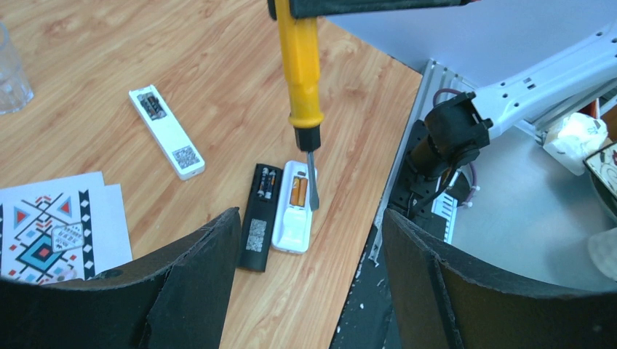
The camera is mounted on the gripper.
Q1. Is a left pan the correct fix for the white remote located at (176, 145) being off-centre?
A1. yes

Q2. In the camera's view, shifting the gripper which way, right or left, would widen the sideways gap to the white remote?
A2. right

